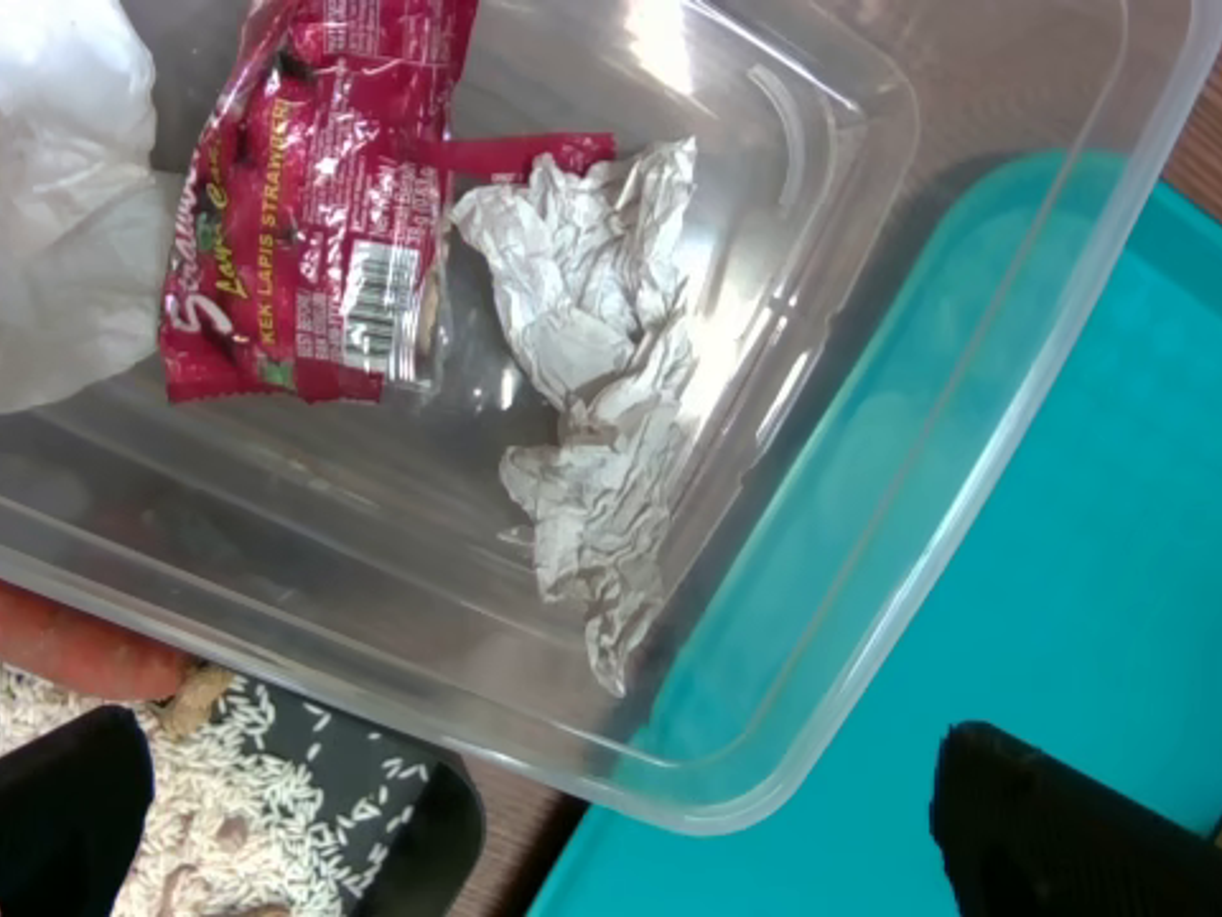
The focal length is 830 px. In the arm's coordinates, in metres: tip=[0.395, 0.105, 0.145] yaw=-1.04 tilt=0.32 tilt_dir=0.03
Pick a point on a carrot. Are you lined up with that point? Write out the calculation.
Carrot: pixel (24, 627)
Where the gripper would land: (462, 491)
Error right in the picture ≈ -0.110 m
Error up in the picture ≈ -0.028 m
Picture right, in the arm's axes = (cos(yaw), sin(yaw)) = (cos(-1.04), sin(-1.04)) = (0.506, -0.862)
Picture up, in the arm's axes = (-sin(yaw), cos(yaw)) = (0.862, 0.506)
Move = error right * picture right + error up * picture up = -0.110 * (0.506, -0.862) + (-0.028) * (0.862, 0.506) = (-0.080, 0.081) m
Goal = tip + move = (0.395, 0.105) + (-0.080, 0.081) = (0.315, 0.186) m
Distance to move = sqrt((-0.080)^2 + 0.081^2) = 0.114 m
Lined up (within 0.02 m)? 0.114 >= 0.02, so no
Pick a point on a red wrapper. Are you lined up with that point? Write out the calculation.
Red wrapper: pixel (324, 164)
Where the gripper would land: (462, 491)
Error right in the picture ≈ -0.033 m
Error up in the picture ≈ 0.084 m
Picture right, in the arm's axes = (cos(yaw), sin(yaw)) = (cos(-1.04), sin(-1.04)) = (0.506, -0.862)
Picture up, in the arm's axes = (-sin(yaw), cos(yaw)) = (0.862, 0.506)
Move = error right * picture right + error up * picture up = -0.033 * (0.506, -0.862) + 0.084 * (0.862, 0.506) = (0.056, 0.071) m
Goal = tip + move = (0.395, 0.105) + (0.056, 0.071) = (0.451, 0.176) m
Distance to move = sqrt(0.056^2 + 0.071^2) = 0.090 m
Lined up (within 0.02 m)? 0.090 >= 0.02, so no
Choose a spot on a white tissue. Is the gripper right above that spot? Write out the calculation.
White tissue: pixel (574, 238)
Where the gripper would land: (462, 491)
Error right in the picture ≈ 0.027 m
Error up in the picture ≈ 0.069 m
Picture right, in the arm's axes = (cos(yaw), sin(yaw)) = (cos(-1.04), sin(-1.04)) = (0.506, -0.862)
Picture up, in the arm's axes = (-sin(yaw), cos(yaw)) = (0.862, 0.506)
Move = error right * picture right + error up * picture up = 0.027 * (0.506, -0.862) + 0.069 * (0.862, 0.506) = (0.073, 0.012) m
Goal = tip + move = (0.395, 0.105) + (0.073, 0.012) = (0.468, 0.117) m
Distance to move = sqrt(0.073^2 + 0.012^2) = 0.074 m
Lined up (within 0.02 m)? 0.074 >= 0.02, so no
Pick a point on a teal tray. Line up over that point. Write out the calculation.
Teal tray: pixel (1139, 610)
Where the gripper would land: (462, 491)
Error right in the picture ≈ 0.232 m
Error up in the picture ≈ -0.049 m
Picture right, in the arm's axes = (cos(yaw), sin(yaw)) = (cos(-1.04), sin(-1.04)) = (0.506, -0.862)
Picture up, in the arm's axes = (-sin(yaw), cos(yaw)) = (0.862, 0.506)
Move = error right * picture right + error up * picture up = 0.232 * (0.506, -0.862) + (-0.049) * (0.862, 0.506) = (0.075, -0.225) m
Goal = tip + move = (0.395, 0.105) + (0.075, -0.225) = (0.470, -0.120) m
Distance to move = sqrt(0.075^2 + (-0.225)^2) = 0.237 m
Already lined up (within 0.02 m)? 0.237 >= 0.02, so no
